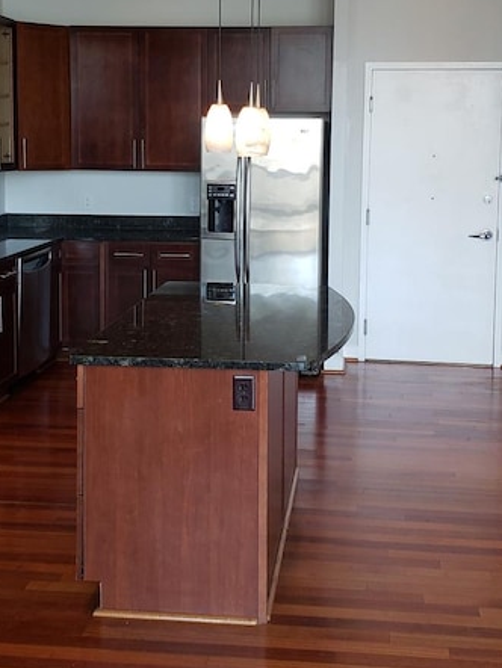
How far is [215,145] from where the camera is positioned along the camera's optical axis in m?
3.32

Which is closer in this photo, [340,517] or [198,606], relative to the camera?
[198,606]

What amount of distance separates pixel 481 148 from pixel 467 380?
5.26ft

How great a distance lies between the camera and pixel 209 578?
123 inches

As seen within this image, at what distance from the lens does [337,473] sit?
4436mm

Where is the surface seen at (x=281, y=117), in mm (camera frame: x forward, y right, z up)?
(6069, 215, 1502)

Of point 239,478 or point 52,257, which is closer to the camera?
point 239,478

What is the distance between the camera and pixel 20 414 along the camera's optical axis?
5.31 m

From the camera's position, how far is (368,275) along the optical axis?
642 centimetres

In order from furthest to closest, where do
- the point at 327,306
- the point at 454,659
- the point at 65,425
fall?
the point at 65,425, the point at 327,306, the point at 454,659

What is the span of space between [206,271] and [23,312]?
124 centimetres

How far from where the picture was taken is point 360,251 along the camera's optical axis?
637 centimetres

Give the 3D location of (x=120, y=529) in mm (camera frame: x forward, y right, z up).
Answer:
(3128, -440, -649)

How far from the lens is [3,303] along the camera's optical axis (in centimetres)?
530

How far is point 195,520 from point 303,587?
561 millimetres

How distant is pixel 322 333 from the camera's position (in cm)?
320

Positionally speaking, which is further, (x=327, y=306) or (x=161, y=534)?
(x=327, y=306)

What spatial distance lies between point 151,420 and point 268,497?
0.47 metres

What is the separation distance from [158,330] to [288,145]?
8.95 ft

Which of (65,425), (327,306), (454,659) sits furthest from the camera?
(65,425)

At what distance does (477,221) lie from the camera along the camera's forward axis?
20.5 feet

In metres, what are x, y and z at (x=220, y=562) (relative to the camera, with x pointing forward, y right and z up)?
(3.11, -0.10, -0.75)

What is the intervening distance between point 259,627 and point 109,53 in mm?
4339
